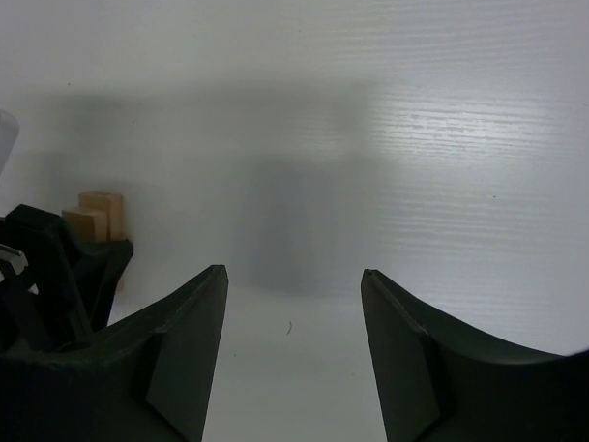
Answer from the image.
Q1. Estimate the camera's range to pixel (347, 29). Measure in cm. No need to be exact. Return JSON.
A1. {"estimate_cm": 22}

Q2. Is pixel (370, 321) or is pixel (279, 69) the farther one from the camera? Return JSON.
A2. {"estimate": "pixel (279, 69)"}

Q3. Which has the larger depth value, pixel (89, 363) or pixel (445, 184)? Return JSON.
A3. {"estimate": "pixel (445, 184)"}

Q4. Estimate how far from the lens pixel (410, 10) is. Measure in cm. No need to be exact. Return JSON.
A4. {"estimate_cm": 22}

